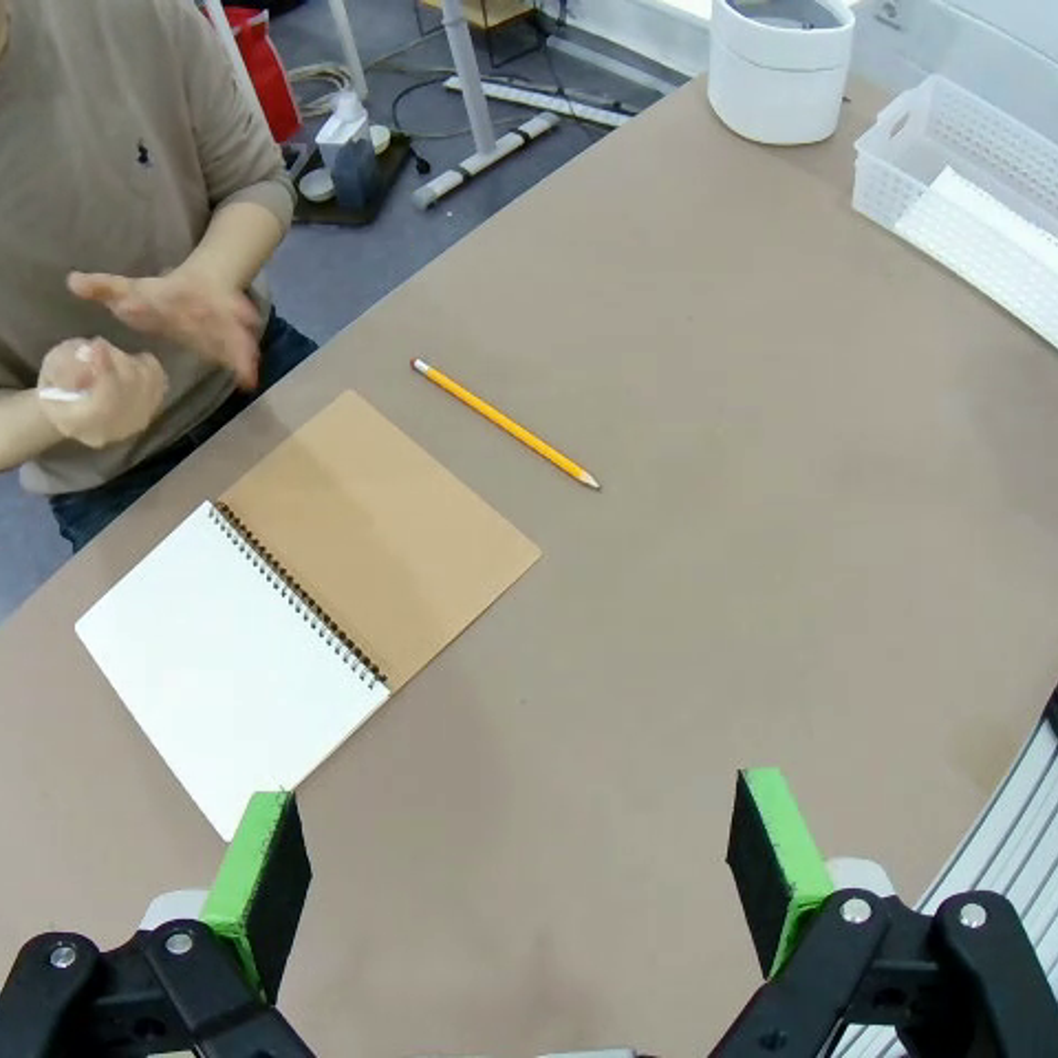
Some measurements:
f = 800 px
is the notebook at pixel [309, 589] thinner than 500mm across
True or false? True.
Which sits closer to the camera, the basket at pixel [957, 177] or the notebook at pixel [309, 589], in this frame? The notebook.
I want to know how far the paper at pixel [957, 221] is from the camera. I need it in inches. Approximately 21.0in.
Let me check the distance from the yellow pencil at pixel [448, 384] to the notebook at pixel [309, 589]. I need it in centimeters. Approximately 18.7cm.
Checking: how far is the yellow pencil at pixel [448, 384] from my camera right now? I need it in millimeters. Approximately 597mm.
